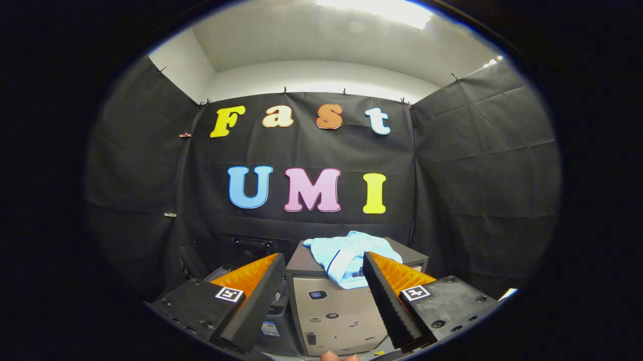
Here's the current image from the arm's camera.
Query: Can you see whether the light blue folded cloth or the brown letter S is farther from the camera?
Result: The brown letter S.
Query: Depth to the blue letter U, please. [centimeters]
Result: 99.0 centimeters.
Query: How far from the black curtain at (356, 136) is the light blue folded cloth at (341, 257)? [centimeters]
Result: 98.8 centimeters.
